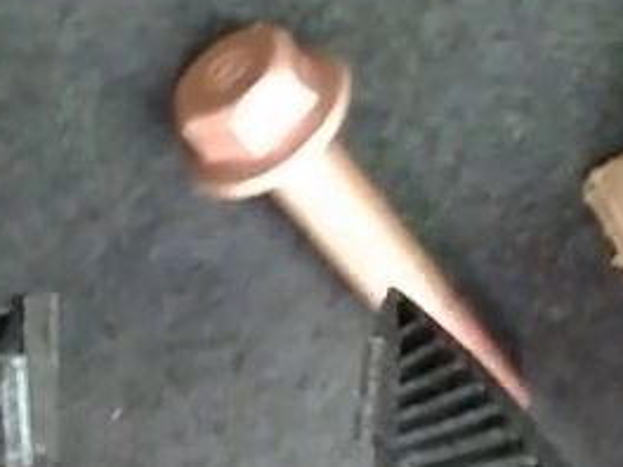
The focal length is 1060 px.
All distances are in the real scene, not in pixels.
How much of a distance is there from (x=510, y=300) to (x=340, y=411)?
0.095 ft

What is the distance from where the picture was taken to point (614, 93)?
5.14 inches

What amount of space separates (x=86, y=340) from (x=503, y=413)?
0.063 m

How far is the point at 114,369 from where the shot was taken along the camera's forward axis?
14.7 cm

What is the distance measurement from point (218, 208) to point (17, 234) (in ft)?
0.085

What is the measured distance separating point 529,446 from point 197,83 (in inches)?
2.08

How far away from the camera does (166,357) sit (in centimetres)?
14.7

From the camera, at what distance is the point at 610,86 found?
130 millimetres

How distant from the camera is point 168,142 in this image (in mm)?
128

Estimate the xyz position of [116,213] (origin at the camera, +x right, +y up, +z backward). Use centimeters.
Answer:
(-2.4, 0.2, -13.3)

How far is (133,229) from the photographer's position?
0.441 feet

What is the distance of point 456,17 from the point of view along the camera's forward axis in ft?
0.402

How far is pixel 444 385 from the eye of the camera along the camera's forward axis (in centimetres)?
11.0

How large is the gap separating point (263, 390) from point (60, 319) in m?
0.031

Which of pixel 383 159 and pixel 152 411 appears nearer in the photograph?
pixel 383 159

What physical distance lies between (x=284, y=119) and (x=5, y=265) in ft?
0.144

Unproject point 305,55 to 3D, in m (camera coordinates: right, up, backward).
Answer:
(-0.001, 0.020, -0.121)

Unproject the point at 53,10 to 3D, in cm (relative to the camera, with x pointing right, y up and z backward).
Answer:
(-2.9, 2.5, -11.6)

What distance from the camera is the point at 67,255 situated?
0.136m
